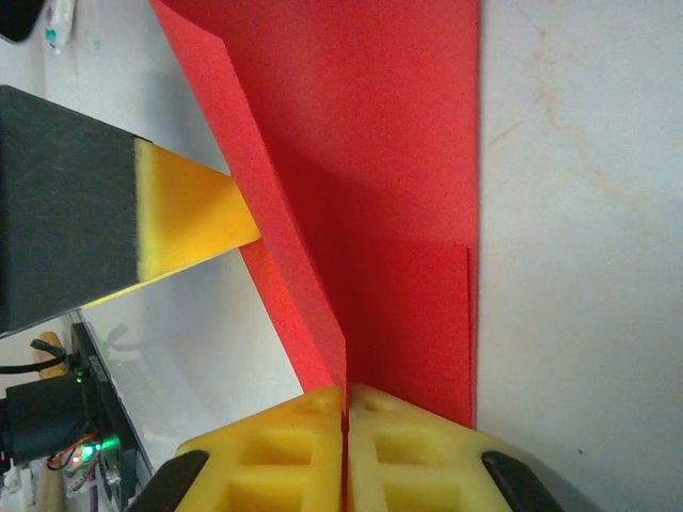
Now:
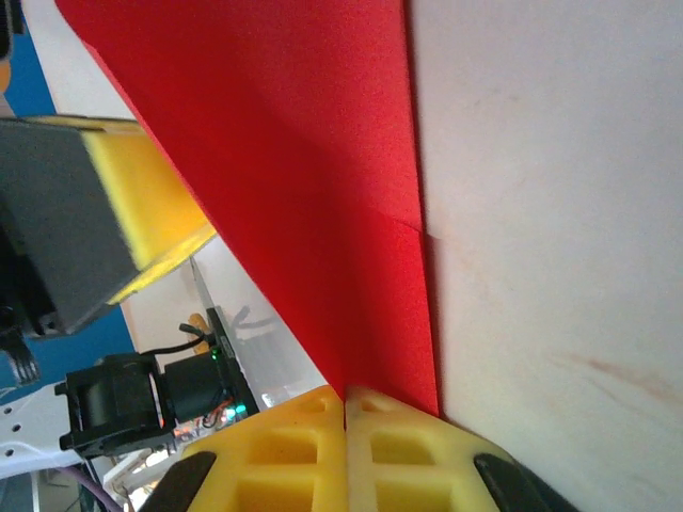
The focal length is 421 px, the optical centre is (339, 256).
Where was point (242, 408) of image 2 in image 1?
[111, 442]
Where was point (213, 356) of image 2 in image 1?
[78, 379]
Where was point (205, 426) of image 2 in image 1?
[50, 467]
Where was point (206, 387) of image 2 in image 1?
[63, 417]
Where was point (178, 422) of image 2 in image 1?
[14, 463]
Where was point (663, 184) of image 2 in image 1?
out of view
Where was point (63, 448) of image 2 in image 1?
out of view
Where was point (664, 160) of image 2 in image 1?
out of view
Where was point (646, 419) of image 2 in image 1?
out of view
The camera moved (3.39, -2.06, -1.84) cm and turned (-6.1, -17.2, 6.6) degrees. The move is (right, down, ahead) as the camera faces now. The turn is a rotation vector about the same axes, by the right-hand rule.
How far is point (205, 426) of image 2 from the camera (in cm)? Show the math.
Match in image 1: (50, 467)
Lens distortion: small
Corrected for the turn = (50, 467) rotated by (6.1, 17.2, -6.6) degrees = (234, 410)
Disparity in x = 234 - 205 = 29 px
Pixels from centre = 234 - 339 = -105 px
Depth = (focal length · move right - pixels from centre · move ahead) / disparity = (421 · 3.39 - (-105) · (-1.84)) / 29 = (1427.19 - 193.2) / 29 = 1233.99 / 29 = 42.6 cm
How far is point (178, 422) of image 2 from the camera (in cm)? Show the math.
Match in image 1: (14, 463)
Lens distortion: small
Corrected for the turn = (14, 463) rotated by (6.1, 17.2, -6.6) degrees = (208, 407)
Disparity in x = 208 - 178 = 30 px
Pixels from centre = 208 - 339 = -131 px
Depth = (focal length · move right - pixels from centre · move ahead) / disparity = (421 · 3.39 - (-131) · (-1.84)) / 30 = (1427.19 - 241.04) / 30 = 1186.15 / 30 = 39.5 cm
